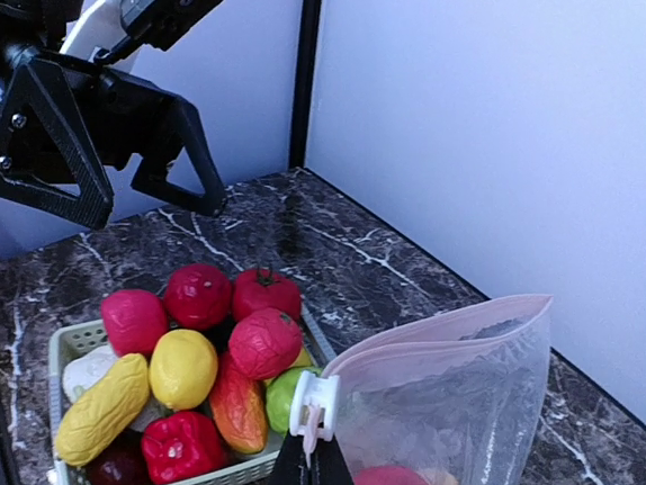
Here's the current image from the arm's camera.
When you look at this picture and think about how far things are from the camera, which would you say is nearer, the spot at pixel (245, 159) or the spot at pixel (140, 90)? -> The spot at pixel (140, 90)
When you look at this picture and think about how far things are from the camera, which would you say is nearer, the spot at pixel (155, 414) or the spot at pixel (362, 61)? -> The spot at pixel (155, 414)
When you look at this picture and think about how far things are from the camera, which would you say is nearer, the spot at pixel (615, 249) or the spot at pixel (166, 421)? -> The spot at pixel (166, 421)
From the camera's point of view, is the spot at pixel (242, 289) more than 8 inches away? Answer yes or no. -> Yes
Give an estimate of the distance between the spot at pixel (140, 90) and the spot at pixel (362, 61). Report lengths in inches. -> 23.7 inches
Calculate the distance from the spot at pixel (615, 249) to the spot at pixel (245, 159). Report lengths in inches. -> 29.4 inches
